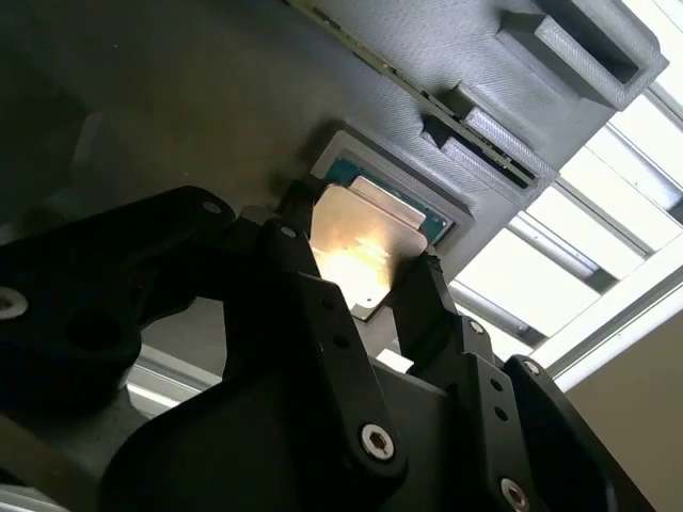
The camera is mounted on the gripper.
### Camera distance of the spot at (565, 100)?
134 millimetres

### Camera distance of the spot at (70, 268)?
71 millimetres

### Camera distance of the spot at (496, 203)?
153 millimetres

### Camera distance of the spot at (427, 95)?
126 millimetres

